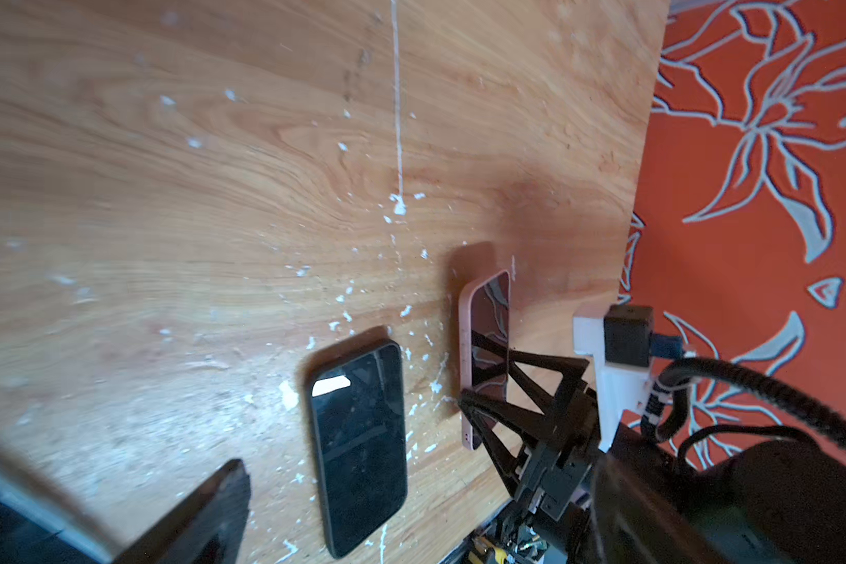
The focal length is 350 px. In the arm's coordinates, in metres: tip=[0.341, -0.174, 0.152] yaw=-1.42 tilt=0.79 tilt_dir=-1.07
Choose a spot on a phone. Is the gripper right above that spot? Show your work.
Phone: pixel (354, 389)
Where the gripper would land: (238, 335)
Gap right in the image ≈ 0.066 m
Gap up in the image ≈ -0.052 m
Image right, in the arm's axes = (cos(yaw), sin(yaw)) = (cos(-1.42), sin(-1.42)) = (0.150, -0.989)
Image up, in the arm's axes = (-sin(yaw), cos(yaw)) = (0.989, 0.150)
Move = gap right × image right + gap up × image up = 0.066 × (0.150, -0.989) + (-0.052) × (0.989, 0.150) = (-0.042, -0.073) m
New position = tip + move = (0.341, -0.174) + (-0.042, -0.073) = (0.299, -0.247) m
Length of the move = √((-0.042)² + (-0.073)²) = 0.084 m
Lined up (within 0.02 m)? 0.084 ≥ 0.02, so no
